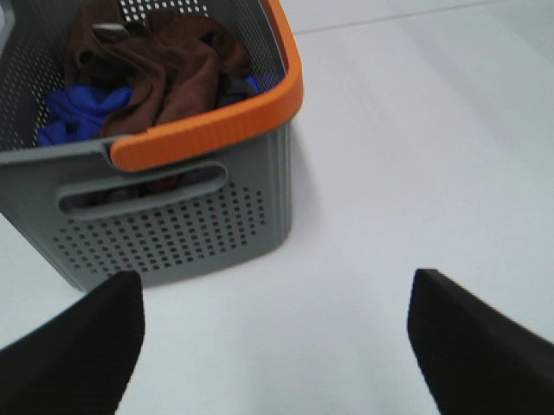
Euclidean distance to the blue cloth at 79,113 from fingertips	41.2 centimeters
fingertip aim correction toward the towel at 165,70	11.5 centimeters left, 2.6 centimeters up
